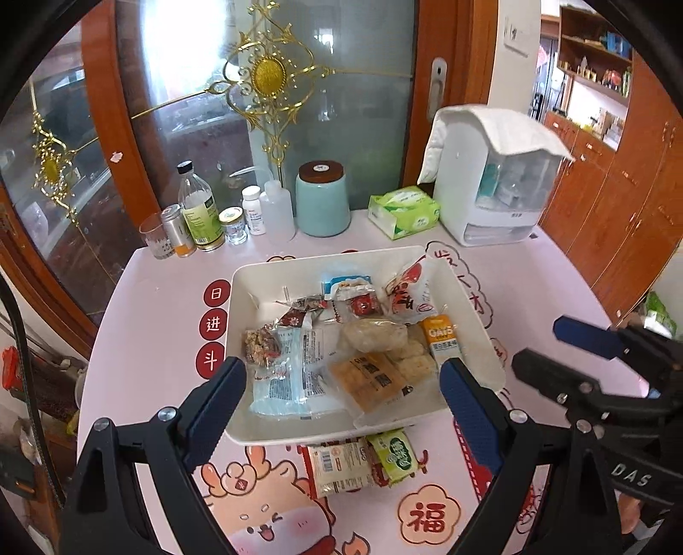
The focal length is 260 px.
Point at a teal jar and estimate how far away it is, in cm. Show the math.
Location: (323, 214)
Opposite edges: (296, 199), (348, 197)
Apparent span = √((348 - 296)² + (199 - 197)²) = 52 px
True span ≈ 10.2 cm
Distance from the camera = focal length · true span / apparent span = 260 · 10.2 / 52 = 51.0 cm
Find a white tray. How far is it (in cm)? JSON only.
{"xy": [261, 282], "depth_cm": 39.0}
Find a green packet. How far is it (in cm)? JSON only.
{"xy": [401, 212], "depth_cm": 50.0}
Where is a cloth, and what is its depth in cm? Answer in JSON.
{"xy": [513, 132], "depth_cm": 32.5}
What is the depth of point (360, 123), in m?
0.49
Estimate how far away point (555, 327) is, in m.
0.14
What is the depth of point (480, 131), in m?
0.34
